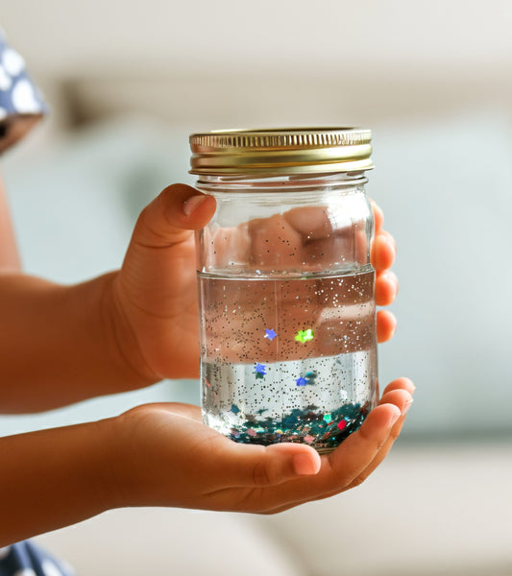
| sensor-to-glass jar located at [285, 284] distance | 19.2 inches |
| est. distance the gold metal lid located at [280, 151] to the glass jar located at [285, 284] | 2.3 inches |
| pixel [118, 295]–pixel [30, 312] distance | 2.7 inches |
